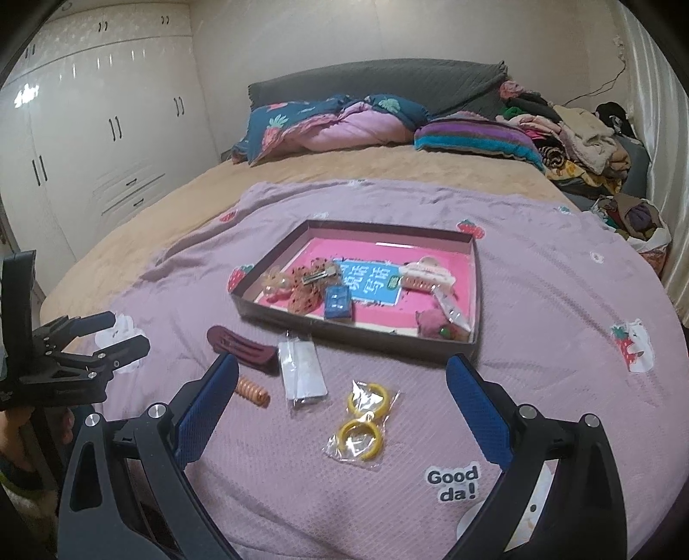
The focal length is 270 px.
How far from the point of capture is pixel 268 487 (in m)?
0.172

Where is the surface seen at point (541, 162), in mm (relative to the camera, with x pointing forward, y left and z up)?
(878, -934, 565)

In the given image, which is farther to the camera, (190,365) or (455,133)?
(455,133)

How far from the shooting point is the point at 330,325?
0.908 ft

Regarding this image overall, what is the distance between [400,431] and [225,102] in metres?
3.051

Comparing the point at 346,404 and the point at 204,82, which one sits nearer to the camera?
the point at 346,404

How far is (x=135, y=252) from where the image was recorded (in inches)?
24.95

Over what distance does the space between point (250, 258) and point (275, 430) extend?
323 millimetres

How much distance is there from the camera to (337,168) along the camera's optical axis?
3.043 ft

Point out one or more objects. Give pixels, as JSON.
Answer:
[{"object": "clear flat packet", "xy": [301, 370]}]

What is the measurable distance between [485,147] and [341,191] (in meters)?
0.780

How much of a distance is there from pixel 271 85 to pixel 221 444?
8.348 ft

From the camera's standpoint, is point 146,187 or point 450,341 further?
point 146,187

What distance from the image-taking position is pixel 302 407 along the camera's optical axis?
235 mm

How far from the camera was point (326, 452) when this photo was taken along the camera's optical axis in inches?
7.74

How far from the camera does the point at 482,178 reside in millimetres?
710

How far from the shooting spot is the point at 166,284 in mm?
445

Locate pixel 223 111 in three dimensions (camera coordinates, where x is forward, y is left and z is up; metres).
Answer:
(2.178, 1.269, 1.831)
